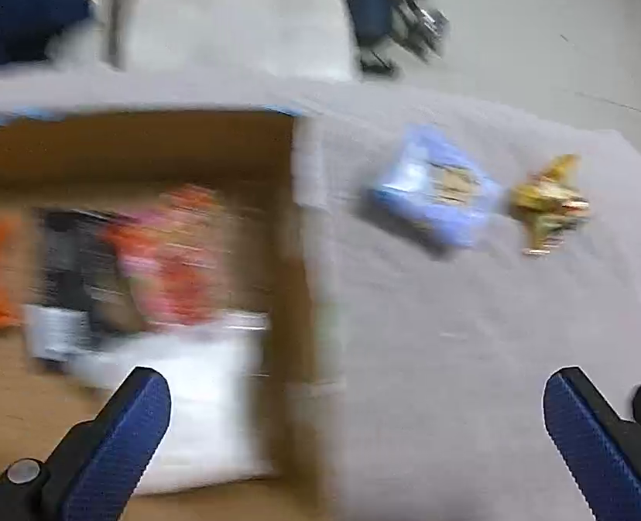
Is distance camera to point [304, 1] smaller than 40 cm? (yes/no) no
Is distance camera to point [104, 426] smaller than 3.6 cm? (yes/no) no
Is distance camera to point [150, 262] smaller than 58 cm? (yes/no) yes
Is distance camera to point [93, 159] smaller than 60 cm? (yes/no) yes
